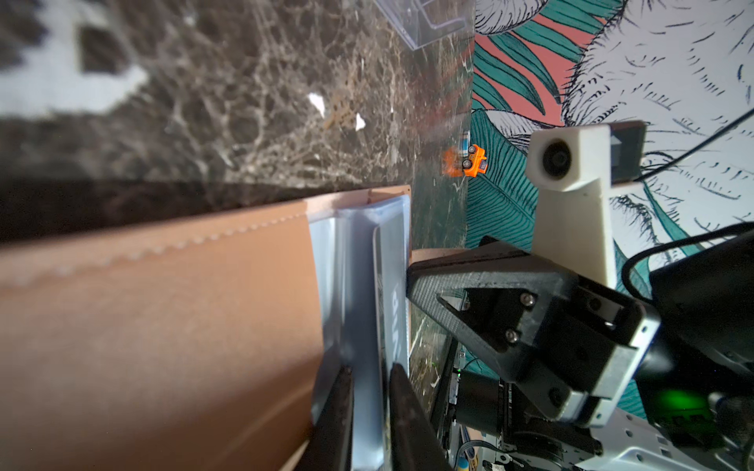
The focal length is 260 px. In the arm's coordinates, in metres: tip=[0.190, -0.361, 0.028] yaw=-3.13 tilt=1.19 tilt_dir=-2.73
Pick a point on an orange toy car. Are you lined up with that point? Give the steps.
Orange toy car: at (475, 164)
Spot straight below the gripper: (370, 377)
Error right in the picture ≈ 0.374 m
Error up in the picture ≈ 0.112 m
Picture right, in the arm's axes = (cos(yaw), sin(yaw)) = (cos(-3.13), sin(-3.13)) = (-1.000, -0.012)
Picture up, in the arm's axes = (-sin(yaw), cos(yaw)) = (0.012, -1.000)
Move = error right · picture right + error up · picture up = 0.374 · (-1.000, -0.012) + 0.112 · (0.012, -1.000) = (-0.373, -0.116) m
New position = tip + move = (0.190, -0.361) + (-0.373, -0.116) = (-0.183, -0.477) m
Length of the move = √((-0.373)² + (-0.116)²) = 0.391 m
Lined up (within 0.02 m)? 0.391 ≥ 0.02, so no
